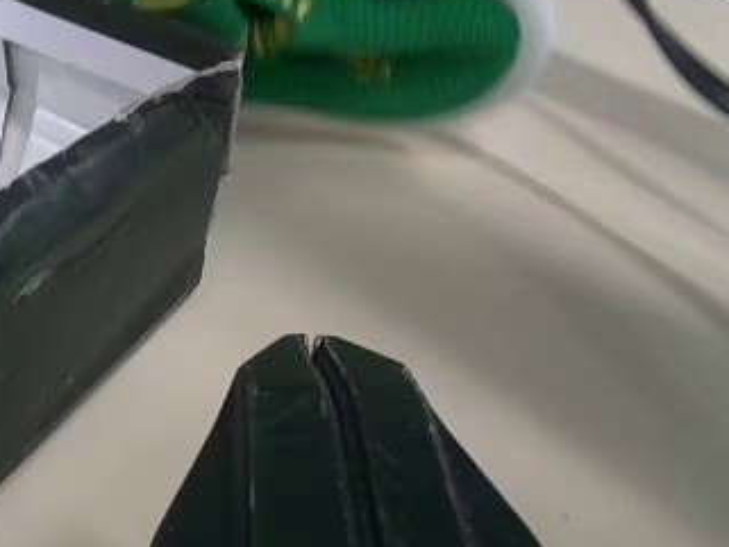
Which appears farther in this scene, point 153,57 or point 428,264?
point 428,264

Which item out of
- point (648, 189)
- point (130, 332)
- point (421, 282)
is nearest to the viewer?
point (130, 332)

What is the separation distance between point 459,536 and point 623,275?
0.251m

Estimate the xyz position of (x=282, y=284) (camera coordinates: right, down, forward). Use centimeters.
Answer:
(-2.3, 0.3, 25.0)

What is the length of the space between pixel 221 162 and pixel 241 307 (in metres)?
0.041

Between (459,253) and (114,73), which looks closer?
(114,73)

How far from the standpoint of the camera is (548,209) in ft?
1.079

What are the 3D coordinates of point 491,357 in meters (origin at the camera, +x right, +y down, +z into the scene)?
(0.034, 0.023, 0.248)

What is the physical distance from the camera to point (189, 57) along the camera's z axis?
209 mm

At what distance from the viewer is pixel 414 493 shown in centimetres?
6.8

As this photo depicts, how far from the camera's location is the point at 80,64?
21.7 centimetres

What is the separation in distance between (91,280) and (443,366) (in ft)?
0.333

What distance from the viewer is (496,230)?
307 millimetres

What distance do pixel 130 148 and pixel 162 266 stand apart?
4.3 centimetres

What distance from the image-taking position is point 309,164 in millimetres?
308

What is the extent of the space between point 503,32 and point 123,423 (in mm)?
188

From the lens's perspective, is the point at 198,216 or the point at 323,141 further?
the point at 323,141

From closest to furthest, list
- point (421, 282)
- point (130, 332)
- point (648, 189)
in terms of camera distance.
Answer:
1. point (130, 332)
2. point (421, 282)
3. point (648, 189)

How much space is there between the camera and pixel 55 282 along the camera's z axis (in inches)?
6.27

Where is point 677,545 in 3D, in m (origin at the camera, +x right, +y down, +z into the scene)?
(0.071, 0.062, 0.211)

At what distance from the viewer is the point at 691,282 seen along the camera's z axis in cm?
31.3

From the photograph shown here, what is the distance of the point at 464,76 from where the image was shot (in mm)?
318

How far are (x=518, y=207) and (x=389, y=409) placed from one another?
0.255m
